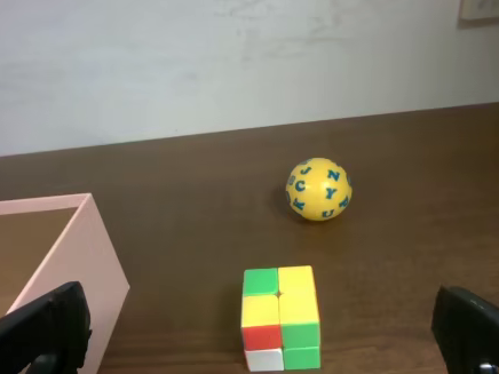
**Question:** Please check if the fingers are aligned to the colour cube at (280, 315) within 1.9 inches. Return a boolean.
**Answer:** false

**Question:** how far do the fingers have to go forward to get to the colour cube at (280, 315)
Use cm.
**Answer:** 10.2 centimetres.

